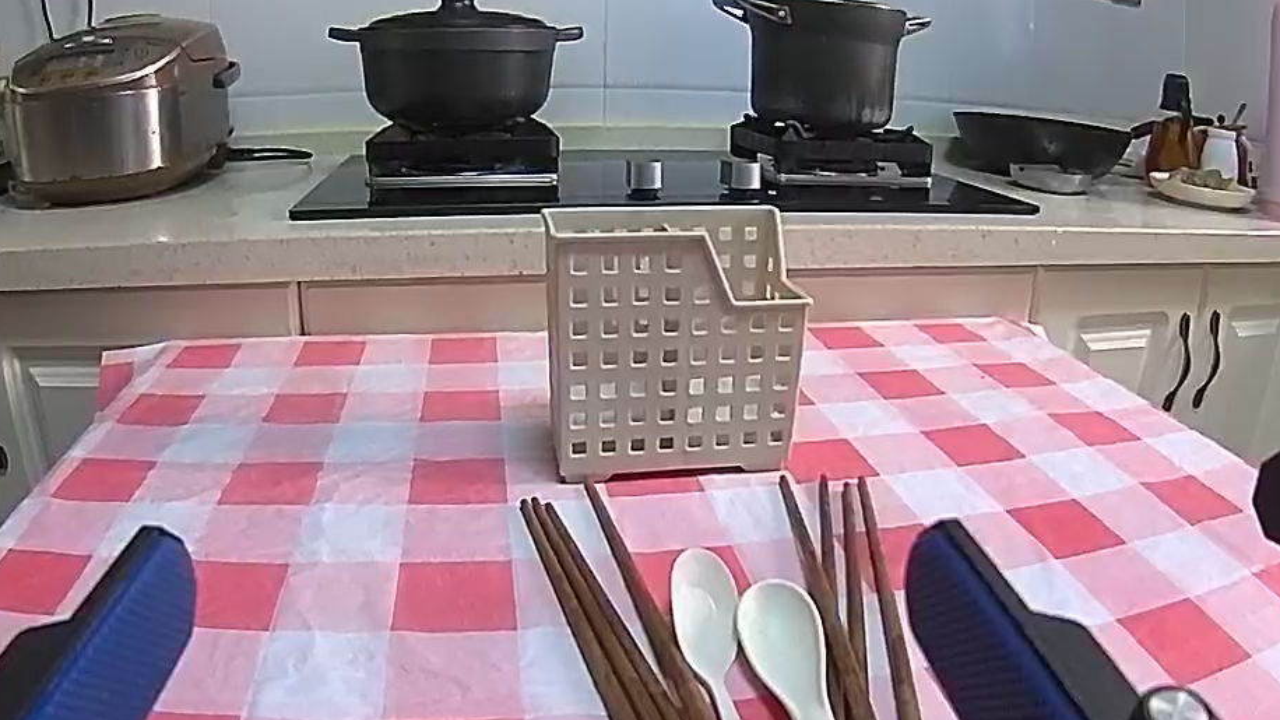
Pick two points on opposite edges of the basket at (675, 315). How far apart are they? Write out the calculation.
Real size ≈ 14.6 cm
Edge pixels: (548, 345), (803, 335)
Size in pixels = sqrt((803 - 548)^2 + (345 - 335)^2) = 255 px
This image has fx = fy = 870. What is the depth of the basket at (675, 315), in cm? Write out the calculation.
Depth = focal length * real size / size in pixels = 870 * 14.6 / 255 = 49.8 cm
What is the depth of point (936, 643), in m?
0.103
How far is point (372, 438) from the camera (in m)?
0.554
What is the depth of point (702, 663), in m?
0.330
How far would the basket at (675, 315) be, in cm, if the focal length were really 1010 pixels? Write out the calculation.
Depth = focal length * real size / size in pixels = 1010 * 14.6 / 255 = 57.8 cm
